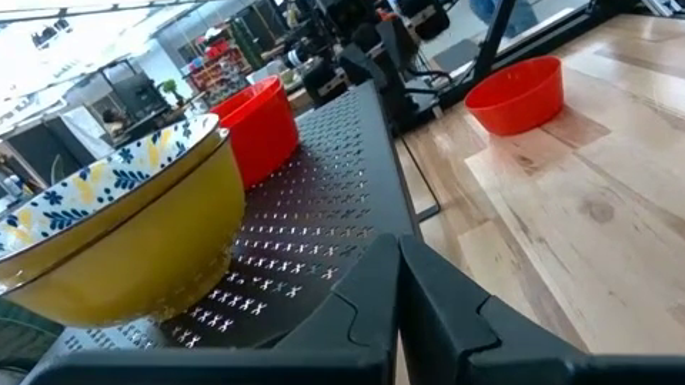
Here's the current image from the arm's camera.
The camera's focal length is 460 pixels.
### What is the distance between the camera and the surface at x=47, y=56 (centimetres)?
471.0

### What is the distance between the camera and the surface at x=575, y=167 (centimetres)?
41.6

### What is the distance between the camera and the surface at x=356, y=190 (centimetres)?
23.5

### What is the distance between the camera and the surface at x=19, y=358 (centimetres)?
35.2

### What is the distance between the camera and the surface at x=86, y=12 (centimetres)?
462.8

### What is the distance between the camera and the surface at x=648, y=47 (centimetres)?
53.3

